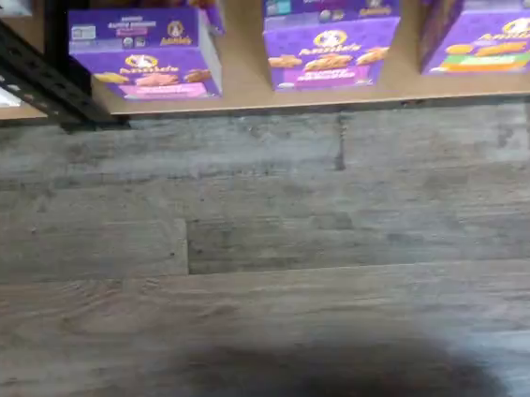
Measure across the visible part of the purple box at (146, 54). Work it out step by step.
Physical size ≈ 17.0 cm
Edges: (73, 56), (215, 53)
Size in the image = √((215 - 73)² + (56 - 53)²) = 142 px
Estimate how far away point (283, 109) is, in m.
0.848
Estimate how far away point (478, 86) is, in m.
0.761
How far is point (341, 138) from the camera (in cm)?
83.8
